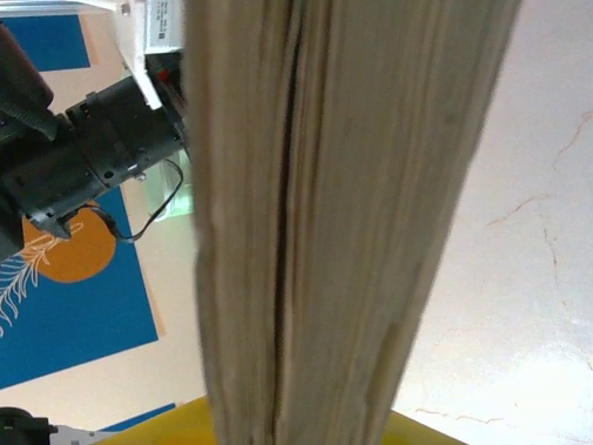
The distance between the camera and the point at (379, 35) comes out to 5 cm.
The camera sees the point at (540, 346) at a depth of 27 cm.
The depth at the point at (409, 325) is 6 cm.
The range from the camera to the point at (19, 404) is 73 cm.
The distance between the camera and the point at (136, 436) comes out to 7 cm.
